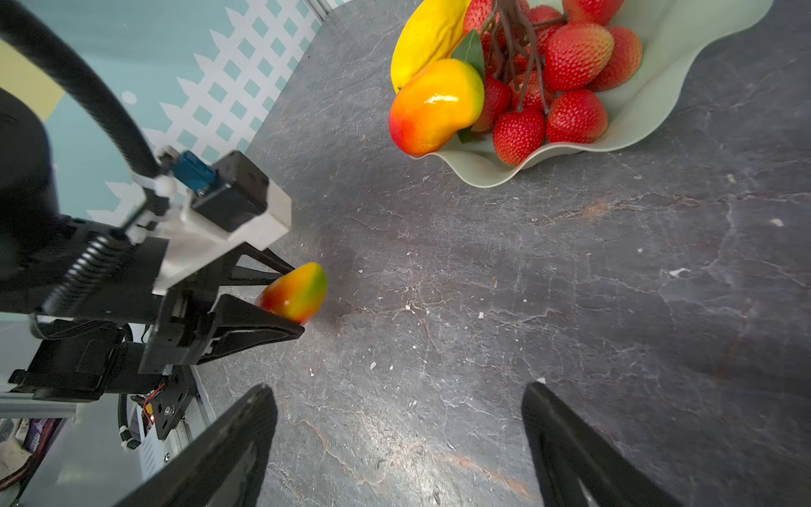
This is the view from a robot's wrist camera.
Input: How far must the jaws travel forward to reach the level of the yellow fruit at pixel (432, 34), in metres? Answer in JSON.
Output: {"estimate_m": 0.21}
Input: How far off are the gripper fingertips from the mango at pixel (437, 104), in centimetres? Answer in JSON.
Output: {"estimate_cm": 17}
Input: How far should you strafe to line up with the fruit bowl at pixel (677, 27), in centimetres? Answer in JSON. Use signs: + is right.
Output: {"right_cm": 18}
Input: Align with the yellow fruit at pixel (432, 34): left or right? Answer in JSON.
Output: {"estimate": "right"}
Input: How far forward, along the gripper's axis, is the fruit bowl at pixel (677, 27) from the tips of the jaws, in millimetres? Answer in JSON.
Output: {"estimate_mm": 159}
